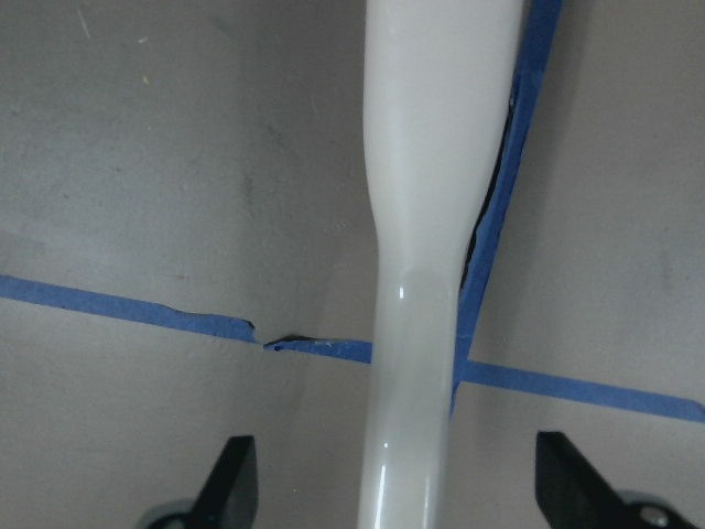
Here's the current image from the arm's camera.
Operator: The white brush handle: how do the jaws need to move on all three axes to get there?
Robot: Right 0.009m / up 0.114m / back 0.023m.
